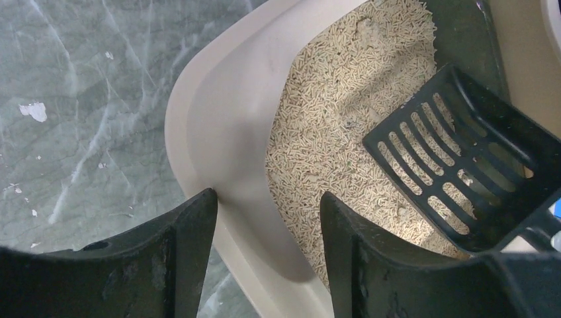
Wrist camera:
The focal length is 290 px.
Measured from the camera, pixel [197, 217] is 11.3 cm away.
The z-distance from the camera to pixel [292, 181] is 23.0 cm.
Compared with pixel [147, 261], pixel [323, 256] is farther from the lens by 17.1 cm.
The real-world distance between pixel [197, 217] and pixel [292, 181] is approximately 12.5 cm.
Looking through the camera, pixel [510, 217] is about 18.9 cm away.
